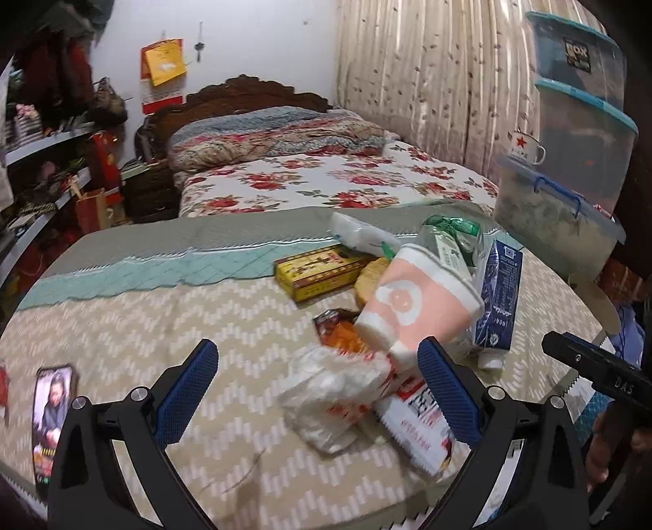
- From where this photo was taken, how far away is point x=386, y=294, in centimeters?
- 18.2 cm
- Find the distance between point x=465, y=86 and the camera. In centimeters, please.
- 96.9 cm
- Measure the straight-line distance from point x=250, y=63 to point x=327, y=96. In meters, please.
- 0.855 m
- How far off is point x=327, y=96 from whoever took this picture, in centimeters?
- 207.2 cm
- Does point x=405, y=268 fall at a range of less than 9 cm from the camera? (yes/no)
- no
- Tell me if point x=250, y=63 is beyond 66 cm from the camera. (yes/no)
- yes
